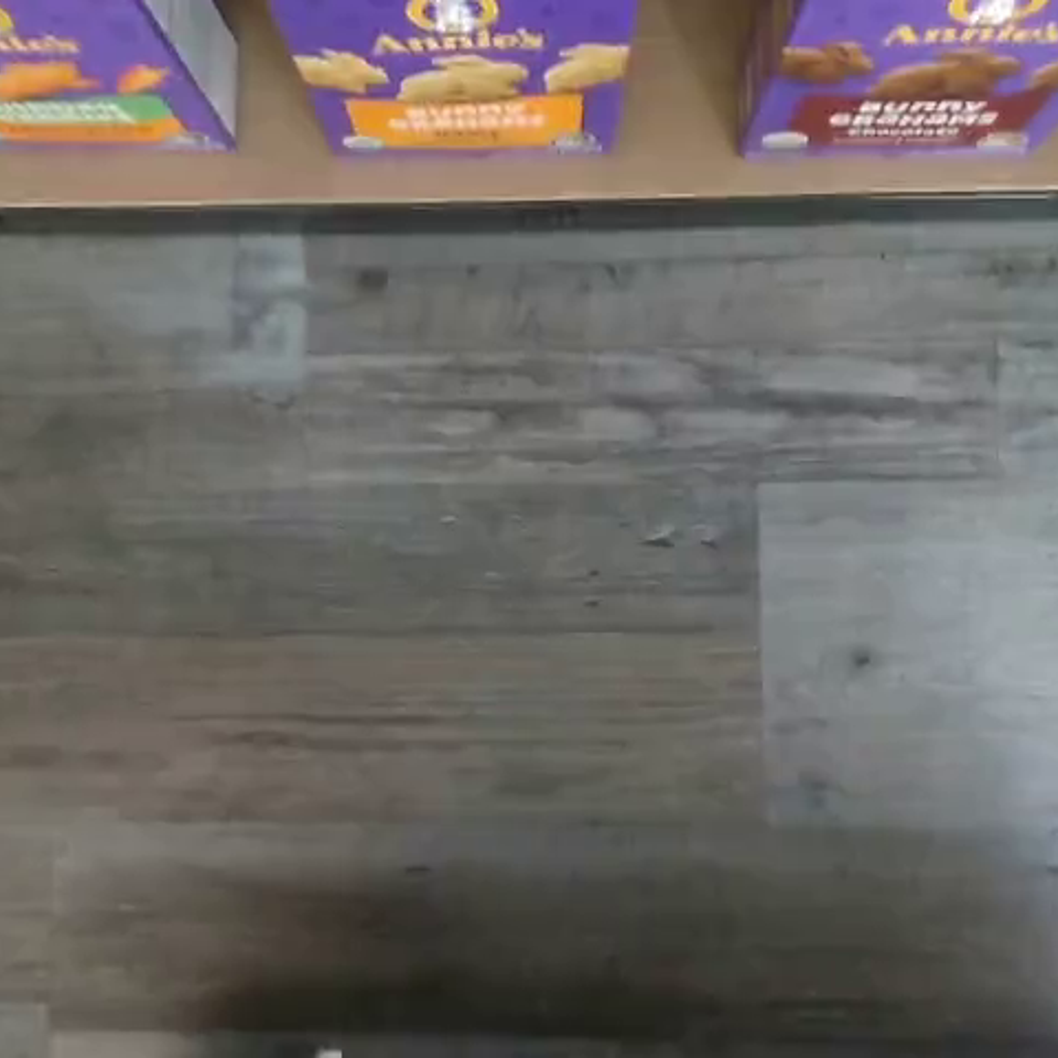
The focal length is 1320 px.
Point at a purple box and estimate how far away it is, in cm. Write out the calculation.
Pixel: (424, 76)
Edge pixels: (300, 77), (624, 77)
Apparent size = 624 - 300 = 324 px
Physical size ≈ 13.6 cm
Depth = focal length * physical size / apparent size = 1320 * 13.6 / 324 = 55.4 cm
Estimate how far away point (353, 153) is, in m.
0.657
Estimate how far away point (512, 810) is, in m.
0.716
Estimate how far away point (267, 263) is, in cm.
74.2
